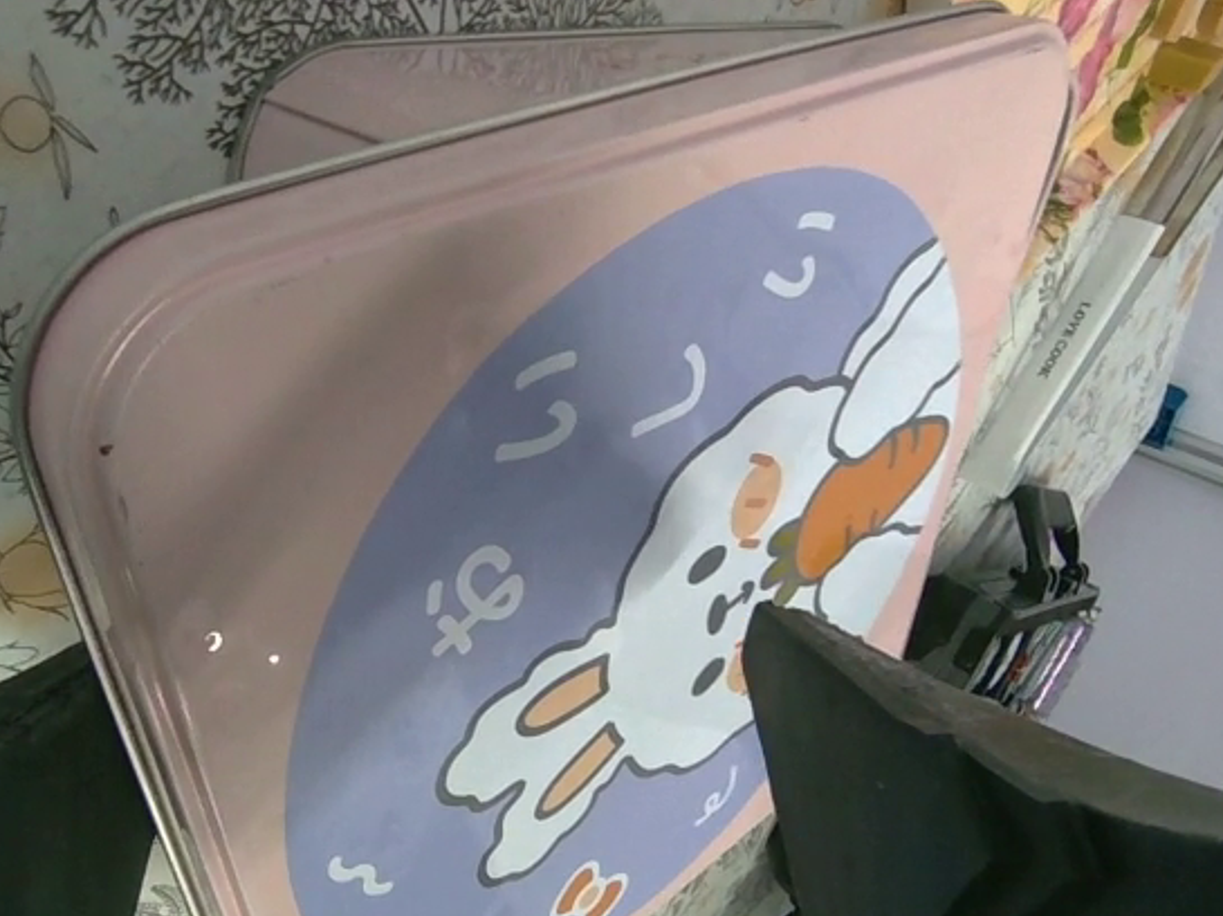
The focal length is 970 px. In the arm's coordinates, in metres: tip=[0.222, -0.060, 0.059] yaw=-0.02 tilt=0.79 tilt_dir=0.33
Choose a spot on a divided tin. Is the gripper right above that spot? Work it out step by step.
Divided tin: at (494, 396)
Going straight down, the gripper lands at: (475, 627)
Gap right in the image ~ -0.005 m
Gap up in the image ~ 0.047 m
Image right, in the arm's axes = (cos(yaw), sin(yaw)) = (cos(-0.02), sin(-0.02)) = (1.000, -0.020)
Image up, in the arm's axes = (-sin(yaw), cos(yaw)) = (0.020, 1.000)
Move = gap right * image right + gap up * image up = -0.005 * (1.000, -0.020) + 0.047 * (0.020, 1.000) = (-0.004, 0.047) m
New position = tip + move = (0.222, -0.060) + (-0.004, 0.047) = (0.218, -0.013) m
Distance to move = sqrt((-0.004)**2 + 0.047**2) = 0.047 m
Lined up (within 0.02 m)? 0.047 >= 0.02, so no
